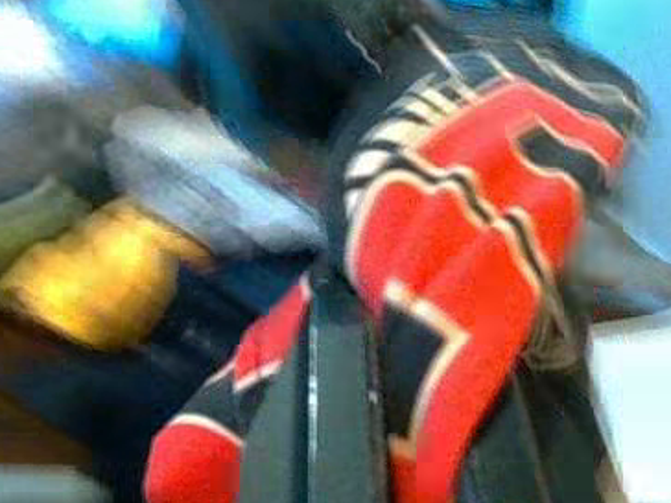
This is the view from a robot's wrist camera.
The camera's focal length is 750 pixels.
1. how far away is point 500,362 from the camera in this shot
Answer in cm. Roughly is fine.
8 centimeters
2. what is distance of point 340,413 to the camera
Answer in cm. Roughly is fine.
8 centimeters
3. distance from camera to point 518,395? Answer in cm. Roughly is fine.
8 centimeters
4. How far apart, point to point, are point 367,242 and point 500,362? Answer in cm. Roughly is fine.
2 centimeters
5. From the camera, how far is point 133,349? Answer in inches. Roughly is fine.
22 inches
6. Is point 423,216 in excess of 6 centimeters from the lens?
Yes
